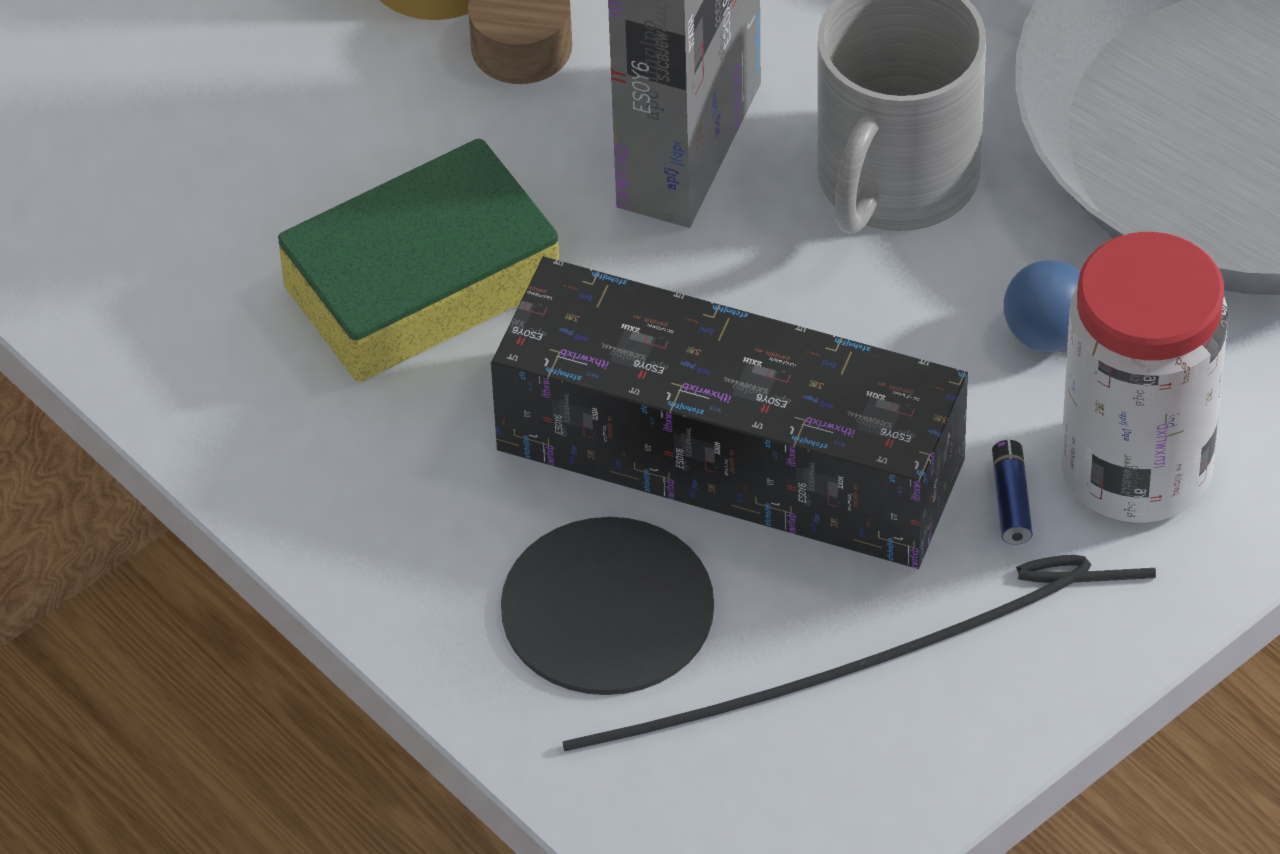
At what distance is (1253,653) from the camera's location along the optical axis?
2520 millimetres

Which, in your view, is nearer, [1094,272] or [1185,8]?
[1094,272]

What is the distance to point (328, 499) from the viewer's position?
2552 mm

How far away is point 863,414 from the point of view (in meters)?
2.491

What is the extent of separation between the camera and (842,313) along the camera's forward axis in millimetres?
2612

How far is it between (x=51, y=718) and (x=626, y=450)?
1.032 meters

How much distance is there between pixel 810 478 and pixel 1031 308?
0.148 metres

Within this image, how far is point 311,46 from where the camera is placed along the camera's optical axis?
272.2 centimetres

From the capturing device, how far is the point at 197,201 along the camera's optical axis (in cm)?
266.3

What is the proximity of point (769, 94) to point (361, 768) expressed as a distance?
87.5cm

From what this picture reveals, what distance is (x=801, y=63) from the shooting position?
8.884 feet

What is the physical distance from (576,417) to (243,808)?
0.967 m

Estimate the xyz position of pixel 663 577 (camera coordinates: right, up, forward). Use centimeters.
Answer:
(1.1, -6.8, 251.6)

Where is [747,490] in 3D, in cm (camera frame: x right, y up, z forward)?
(4.9, -2.9, 252.0)

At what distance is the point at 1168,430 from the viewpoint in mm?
2474

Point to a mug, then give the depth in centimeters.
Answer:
(899, 110), 257.3 centimeters
